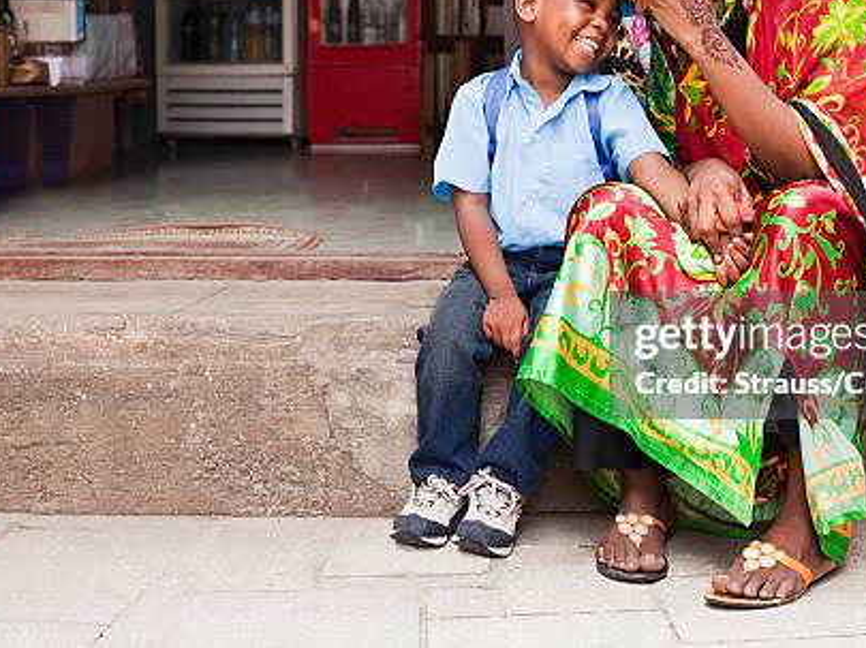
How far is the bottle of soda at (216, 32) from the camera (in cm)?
1000.8
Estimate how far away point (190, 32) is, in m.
10.016
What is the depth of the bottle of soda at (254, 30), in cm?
999.2
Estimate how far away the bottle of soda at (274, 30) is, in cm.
1002.3
